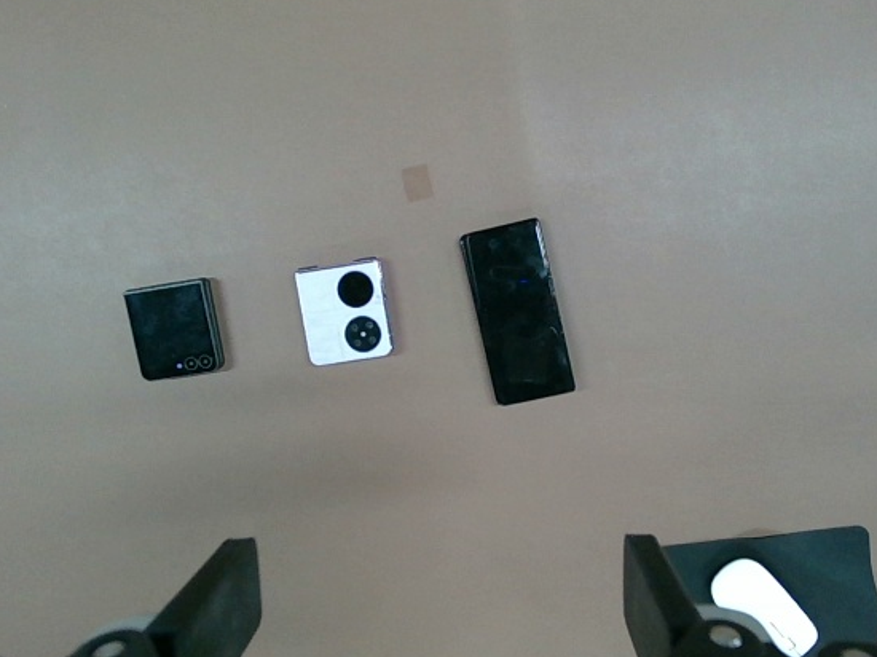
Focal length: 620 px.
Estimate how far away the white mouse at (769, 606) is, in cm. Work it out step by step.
Actual size ≈ 10.8 cm
Edge pixels: (719, 571), (817, 640)
Apparent size = √((817 - 719)² + (640 - 571)²) = 120 px
Distance from the camera = focal length × actual size / apparent size = 620 × 10.8 / 120 = 55.8 cm
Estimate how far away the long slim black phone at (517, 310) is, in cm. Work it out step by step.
Actual size ≈ 15.5 cm
Edge pixels: (498, 227), (537, 398)
Apparent size = √((537 - 498)² + (398 - 227)²) = 175 px
Distance from the camera = focal length × actual size / apparent size = 620 × 15.5 / 175 = 54.9 cm
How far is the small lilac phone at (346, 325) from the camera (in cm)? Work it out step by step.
Actual size ≈ 8.2 cm
Edge pixels: (337, 267), (352, 360)
Apparent size = √((352 - 337)² + (360 - 267)²) = 94 px
Distance from the camera = focal length × actual size / apparent size = 620 × 8.2 / 94 = 54.1 cm
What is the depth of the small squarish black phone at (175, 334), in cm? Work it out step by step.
Actual size ≈ 8.2 cm
Edge pixels: (166, 284), (183, 375)
Apparent size = √((183 - 166)² + (375 - 284)²) = 93 px
Distance from the camera = focal length × actual size / apparent size = 620 × 8.2 / 93 = 54.7 cm
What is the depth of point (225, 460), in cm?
56.4
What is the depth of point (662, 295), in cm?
54.6
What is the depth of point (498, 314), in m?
0.545
